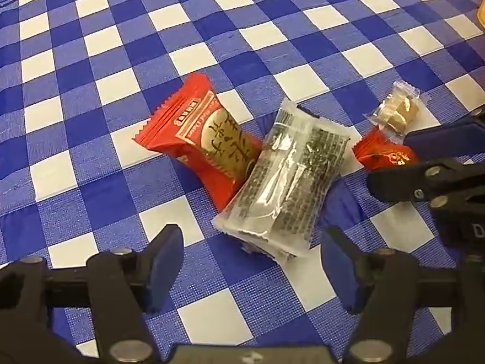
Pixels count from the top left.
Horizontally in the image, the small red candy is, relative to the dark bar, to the right.
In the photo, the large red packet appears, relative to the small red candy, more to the left.
